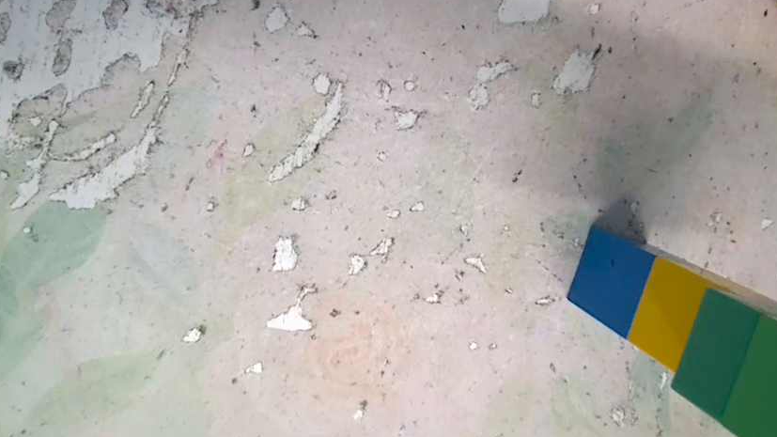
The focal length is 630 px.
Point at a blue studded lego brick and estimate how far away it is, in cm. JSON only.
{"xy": [609, 283], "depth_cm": 24.9}
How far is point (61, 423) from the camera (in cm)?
21.7
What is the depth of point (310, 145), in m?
0.23
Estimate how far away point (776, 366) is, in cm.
16.6
